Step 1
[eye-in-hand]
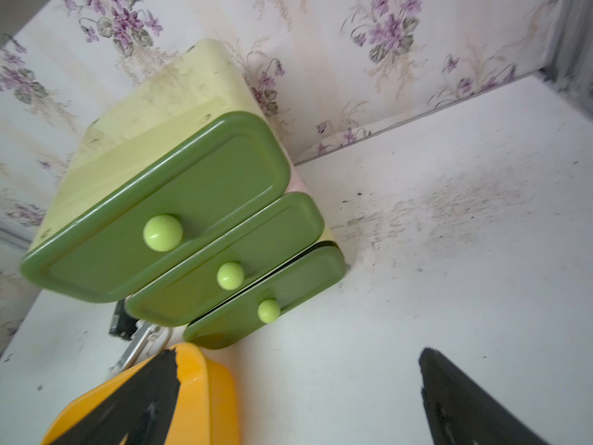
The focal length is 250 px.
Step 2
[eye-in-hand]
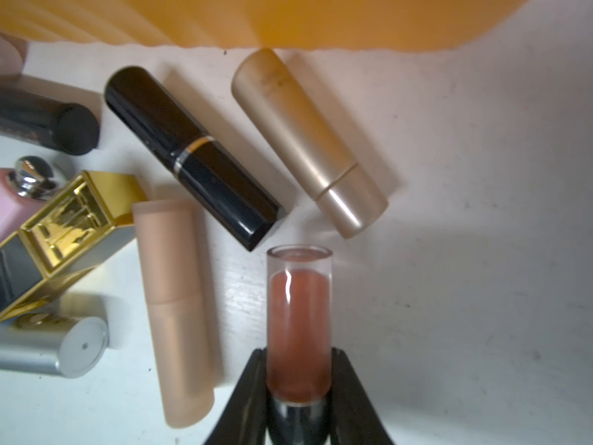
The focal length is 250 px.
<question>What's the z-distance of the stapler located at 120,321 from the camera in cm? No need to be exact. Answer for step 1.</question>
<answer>Approximately 39 cm</answer>
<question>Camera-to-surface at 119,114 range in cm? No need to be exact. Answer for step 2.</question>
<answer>Approximately 9 cm</answer>
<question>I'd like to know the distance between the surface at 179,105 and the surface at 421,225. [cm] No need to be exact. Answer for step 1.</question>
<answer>Approximately 28 cm</answer>
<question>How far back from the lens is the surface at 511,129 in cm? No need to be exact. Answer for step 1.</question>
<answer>Approximately 32 cm</answer>
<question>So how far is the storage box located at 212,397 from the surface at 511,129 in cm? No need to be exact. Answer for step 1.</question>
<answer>Approximately 45 cm</answer>
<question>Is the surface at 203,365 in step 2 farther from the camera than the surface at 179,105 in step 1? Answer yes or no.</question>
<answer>No</answer>
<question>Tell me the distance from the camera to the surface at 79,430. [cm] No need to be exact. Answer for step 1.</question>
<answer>Approximately 6 cm</answer>
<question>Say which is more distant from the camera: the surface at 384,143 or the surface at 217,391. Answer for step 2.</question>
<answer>The surface at 217,391</answer>
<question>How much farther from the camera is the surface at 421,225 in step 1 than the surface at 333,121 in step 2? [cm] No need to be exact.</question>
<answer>21 cm</answer>
